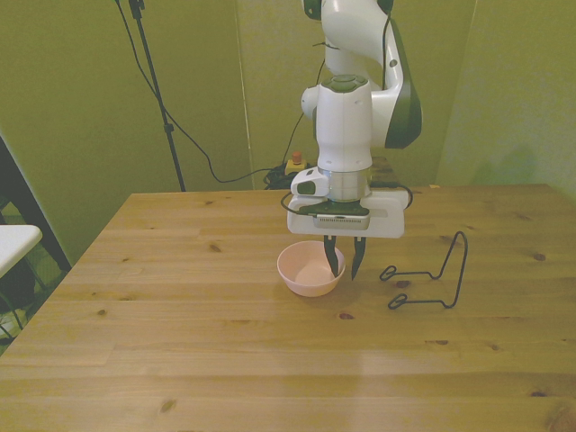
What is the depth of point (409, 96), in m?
0.568
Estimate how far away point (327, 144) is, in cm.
52.8
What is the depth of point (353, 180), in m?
0.539
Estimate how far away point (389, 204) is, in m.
0.565
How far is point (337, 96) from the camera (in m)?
0.497
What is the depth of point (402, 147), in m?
0.599
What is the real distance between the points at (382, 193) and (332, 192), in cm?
8.6
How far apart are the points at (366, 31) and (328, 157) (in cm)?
27.6
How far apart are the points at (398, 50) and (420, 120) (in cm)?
14.1
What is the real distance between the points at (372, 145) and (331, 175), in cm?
11.6
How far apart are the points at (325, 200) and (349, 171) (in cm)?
7.1
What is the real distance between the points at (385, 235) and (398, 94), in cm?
23.1
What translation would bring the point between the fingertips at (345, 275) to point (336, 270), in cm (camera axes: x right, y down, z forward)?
-1.9, -1.2, -1.4
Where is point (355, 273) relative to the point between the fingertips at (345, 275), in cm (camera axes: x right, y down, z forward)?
1.6, -0.8, -2.1
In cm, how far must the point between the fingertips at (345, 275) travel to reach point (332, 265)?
3.8
